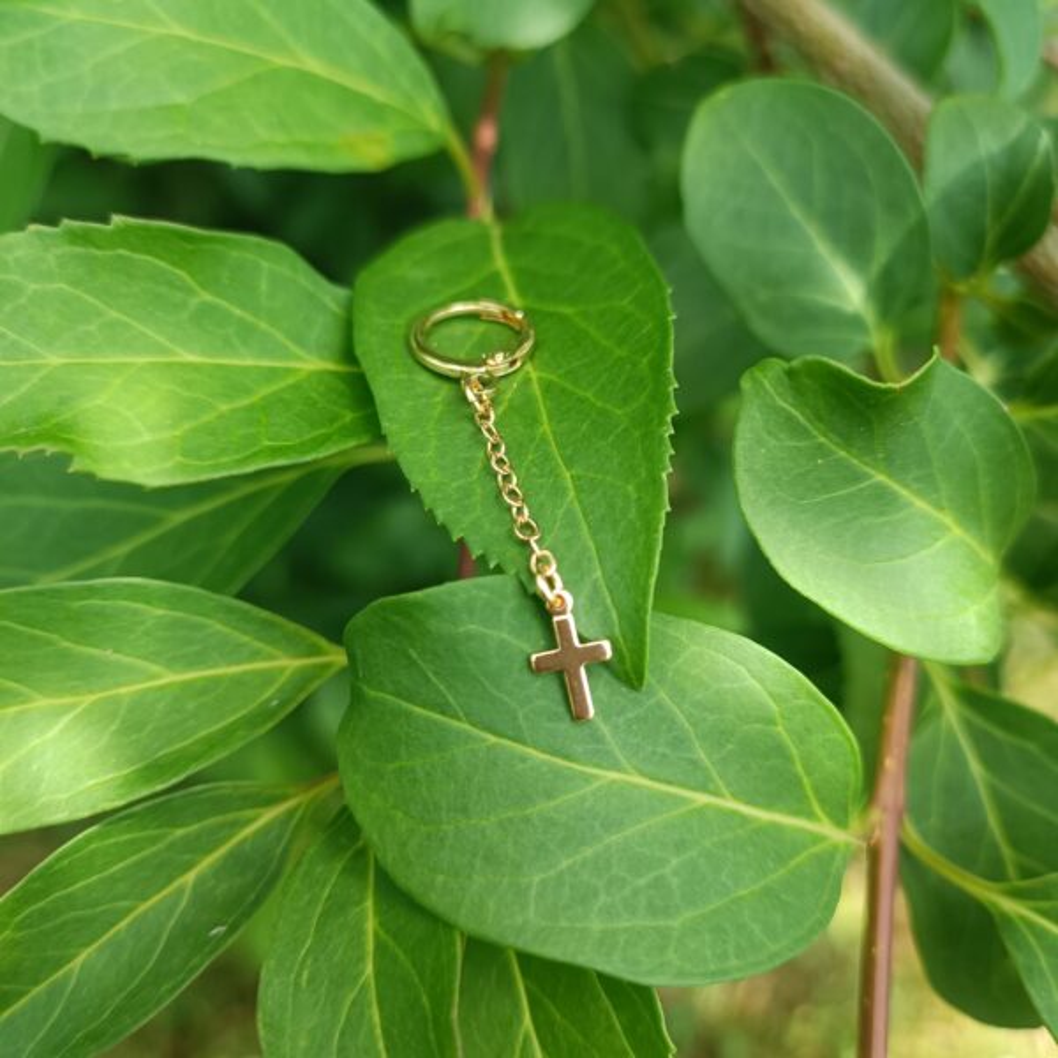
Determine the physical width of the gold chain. ~0.2 cm
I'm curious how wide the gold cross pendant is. ~0.8 cm
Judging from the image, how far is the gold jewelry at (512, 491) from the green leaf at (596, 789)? ~2.9 cm
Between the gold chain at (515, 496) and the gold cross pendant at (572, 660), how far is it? ~1.7 cm
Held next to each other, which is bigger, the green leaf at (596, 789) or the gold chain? The green leaf
